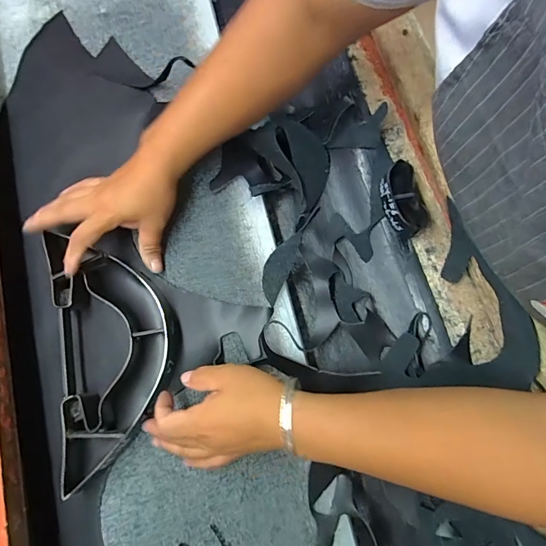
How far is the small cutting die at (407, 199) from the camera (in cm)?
41.9
